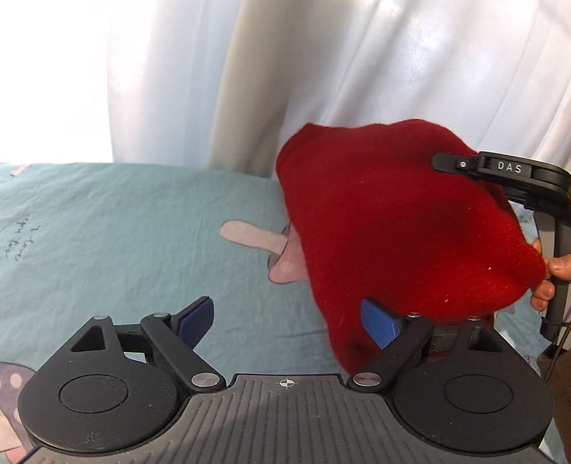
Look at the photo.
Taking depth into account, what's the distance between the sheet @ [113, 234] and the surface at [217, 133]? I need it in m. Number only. 0.201
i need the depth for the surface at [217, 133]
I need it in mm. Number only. 370
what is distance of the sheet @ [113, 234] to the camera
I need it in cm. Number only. 27.2
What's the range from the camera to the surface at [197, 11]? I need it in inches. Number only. 10.1
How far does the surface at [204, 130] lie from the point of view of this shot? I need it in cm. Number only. 38.7
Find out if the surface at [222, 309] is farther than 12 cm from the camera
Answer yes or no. Yes
